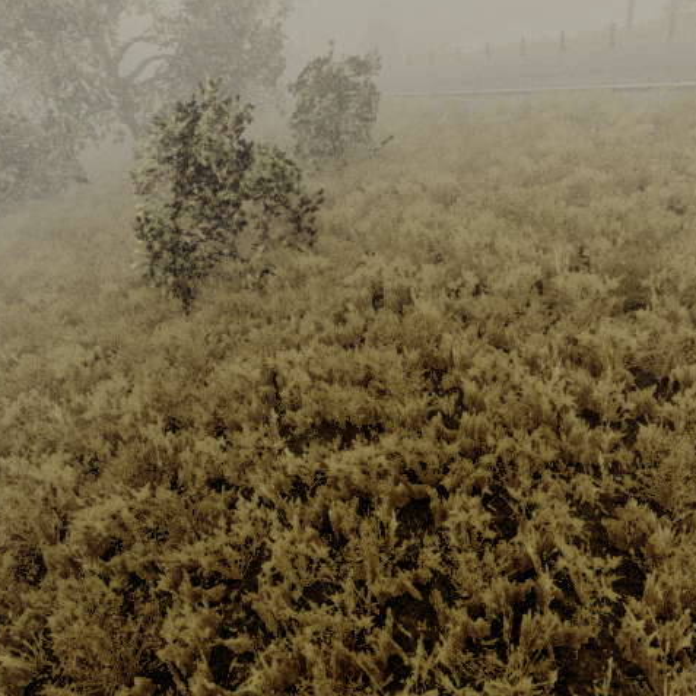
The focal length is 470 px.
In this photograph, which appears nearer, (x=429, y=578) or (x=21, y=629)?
(x=429, y=578)

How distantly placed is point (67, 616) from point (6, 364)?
18.9 ft

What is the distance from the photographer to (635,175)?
7863 millimetres

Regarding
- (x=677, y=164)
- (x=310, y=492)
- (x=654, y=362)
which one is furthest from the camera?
(x=677, y=164)

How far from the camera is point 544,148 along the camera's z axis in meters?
10.2

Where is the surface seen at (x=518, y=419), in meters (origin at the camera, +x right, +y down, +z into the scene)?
(1.63, 0.67, 4.59)

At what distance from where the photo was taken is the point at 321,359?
572 centimetres

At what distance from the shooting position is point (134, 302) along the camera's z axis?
8.01 m

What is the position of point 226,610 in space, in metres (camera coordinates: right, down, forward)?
(-0.97, 2.08, 3.81)

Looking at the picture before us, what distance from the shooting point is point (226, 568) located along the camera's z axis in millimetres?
3839

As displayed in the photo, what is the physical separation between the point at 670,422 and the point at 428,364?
2.43 m

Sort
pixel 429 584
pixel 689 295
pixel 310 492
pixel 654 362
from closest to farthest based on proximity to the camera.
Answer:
pixel 429 584 < pixel 310 492 < pixel 654 362 < pixel 689 295

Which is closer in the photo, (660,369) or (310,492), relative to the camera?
(310,492)

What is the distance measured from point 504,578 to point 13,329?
8.96 m

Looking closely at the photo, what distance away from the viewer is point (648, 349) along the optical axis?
4997 mm

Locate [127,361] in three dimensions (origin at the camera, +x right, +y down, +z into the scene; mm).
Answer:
(-3143, 173, 6562)

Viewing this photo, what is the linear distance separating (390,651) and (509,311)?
12.1 feet

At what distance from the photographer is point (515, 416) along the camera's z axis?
15.0 feet

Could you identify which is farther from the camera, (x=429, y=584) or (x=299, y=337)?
(x=299, y=337)
